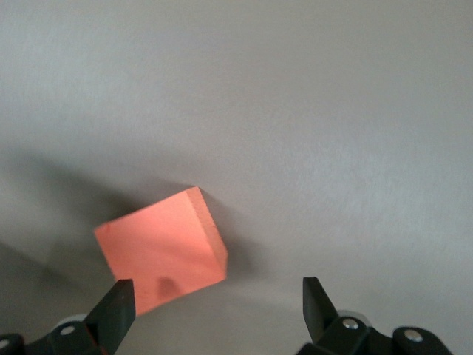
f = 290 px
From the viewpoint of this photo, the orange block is seventeen centimetres away.
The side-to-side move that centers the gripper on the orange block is three centimetres to the left.
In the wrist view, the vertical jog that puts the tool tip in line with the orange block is two centimetres up.
